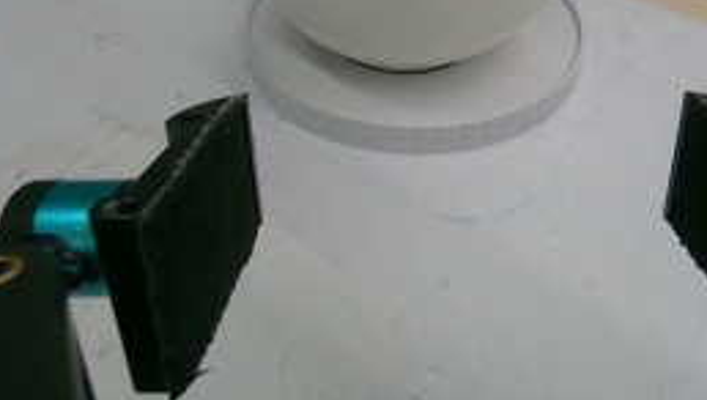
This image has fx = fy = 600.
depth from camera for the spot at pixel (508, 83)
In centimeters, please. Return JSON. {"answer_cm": 25.8}
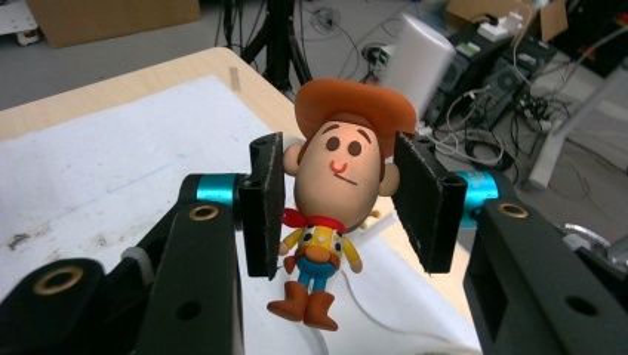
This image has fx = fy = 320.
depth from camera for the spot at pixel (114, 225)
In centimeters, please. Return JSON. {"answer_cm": 32.2}
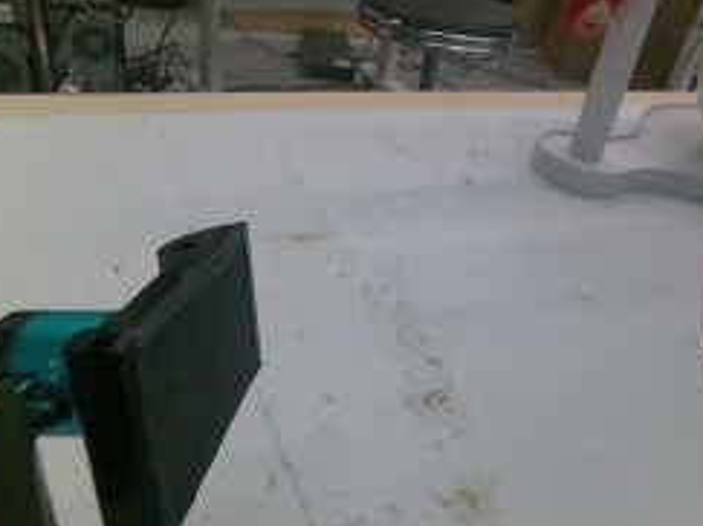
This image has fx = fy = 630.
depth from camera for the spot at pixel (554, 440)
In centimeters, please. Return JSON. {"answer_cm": 19.9}
